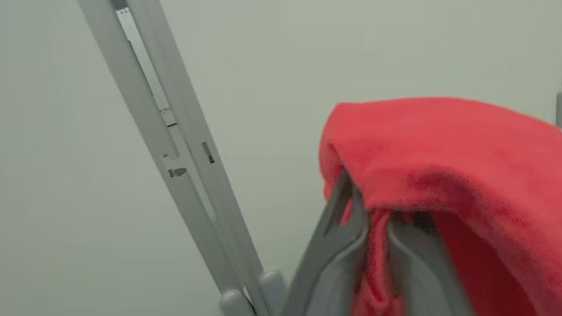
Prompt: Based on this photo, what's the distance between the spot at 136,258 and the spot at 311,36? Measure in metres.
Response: About 0.417 m, straight-line.

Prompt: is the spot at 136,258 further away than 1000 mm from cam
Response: no

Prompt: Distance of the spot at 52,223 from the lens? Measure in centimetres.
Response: About 57.4 cm.

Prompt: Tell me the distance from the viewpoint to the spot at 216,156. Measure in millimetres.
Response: Maybe 631 mm.

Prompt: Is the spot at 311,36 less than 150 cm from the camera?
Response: yes

